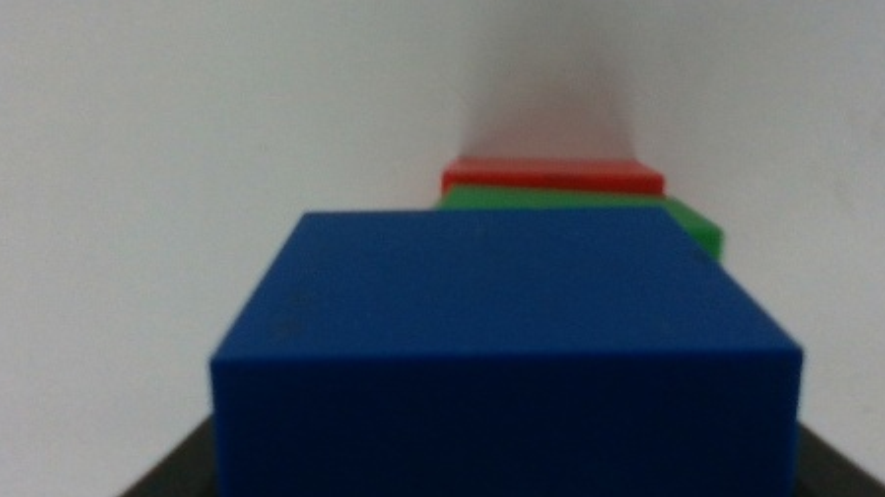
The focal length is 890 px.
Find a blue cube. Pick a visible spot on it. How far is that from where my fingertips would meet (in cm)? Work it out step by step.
Where the fingertips would meet: pixel (497, 471), depth ≈ 11.9 cm
Blue cube: pixel (503, 389), depth ≈ 8.5 cm
Forward = object depth - fingertip depth = 8.5 - 11.9 = -3.4 cm
Right of the fingertips ≈ -0.2 cm
Down from the fingertips ≈ -1.7 cm
Distance = sqrt(forward^2 + right^2 + down^2) = sqrt((-3.4)^2 + (-0.2)^2 + (-1.7)^2) = 3.8 cm
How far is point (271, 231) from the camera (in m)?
0.241
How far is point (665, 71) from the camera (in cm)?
23.5
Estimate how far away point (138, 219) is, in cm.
24.2
